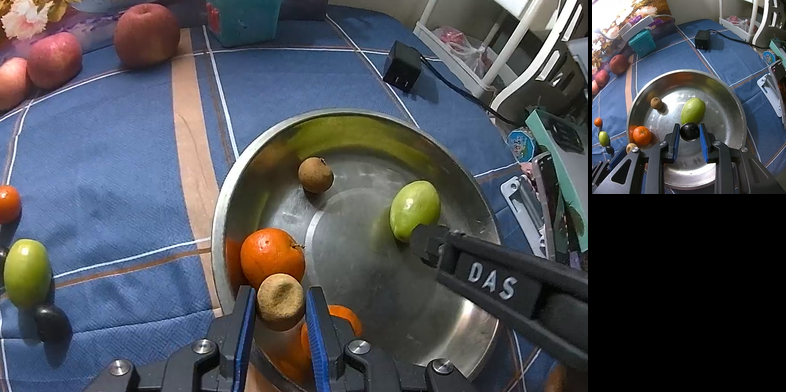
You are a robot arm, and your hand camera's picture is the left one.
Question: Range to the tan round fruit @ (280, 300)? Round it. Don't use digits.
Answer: Twelve centimetres

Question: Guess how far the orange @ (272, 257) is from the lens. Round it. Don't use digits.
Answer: Fifteen centimetres

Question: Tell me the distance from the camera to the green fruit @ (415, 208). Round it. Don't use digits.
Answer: Eighteen centimetres

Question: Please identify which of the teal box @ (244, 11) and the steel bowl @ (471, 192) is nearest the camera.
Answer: The steel bowl

